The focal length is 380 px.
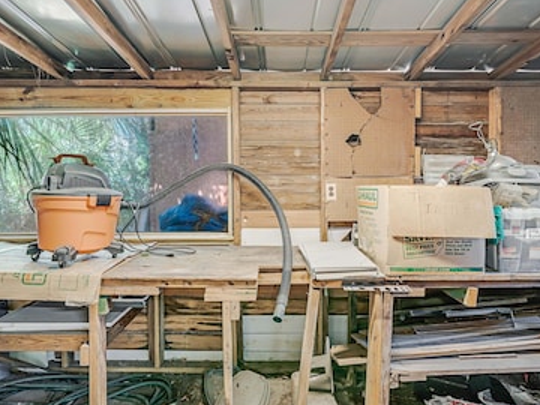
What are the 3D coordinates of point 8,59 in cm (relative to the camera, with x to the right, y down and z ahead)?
(-187, -104, 274)

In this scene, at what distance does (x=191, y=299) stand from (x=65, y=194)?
1373 millimetres

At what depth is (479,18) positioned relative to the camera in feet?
6.61

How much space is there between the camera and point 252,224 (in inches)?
115

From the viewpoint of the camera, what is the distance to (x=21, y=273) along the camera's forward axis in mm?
1854

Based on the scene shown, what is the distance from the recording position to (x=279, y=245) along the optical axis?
2.88 meters

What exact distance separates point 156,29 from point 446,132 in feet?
7.27

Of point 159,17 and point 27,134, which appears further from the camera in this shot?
point 27,134

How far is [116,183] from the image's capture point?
9.67 ft

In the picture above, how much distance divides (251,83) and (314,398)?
2.14 m

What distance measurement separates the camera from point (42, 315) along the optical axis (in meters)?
2.11

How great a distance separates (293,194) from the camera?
2.91 meters

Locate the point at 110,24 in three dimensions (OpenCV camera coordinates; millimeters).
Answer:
(-844, -949, 1999)

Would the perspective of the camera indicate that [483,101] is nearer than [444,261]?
No

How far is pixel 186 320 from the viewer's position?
3.02m

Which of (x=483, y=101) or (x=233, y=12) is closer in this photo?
(x=233, y=12)

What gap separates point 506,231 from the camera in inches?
70.4

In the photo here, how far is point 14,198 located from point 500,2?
349cm

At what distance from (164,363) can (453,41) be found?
2967mm

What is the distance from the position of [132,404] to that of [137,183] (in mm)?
1503

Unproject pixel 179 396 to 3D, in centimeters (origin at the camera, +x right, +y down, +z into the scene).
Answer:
(-59, 128, 259)
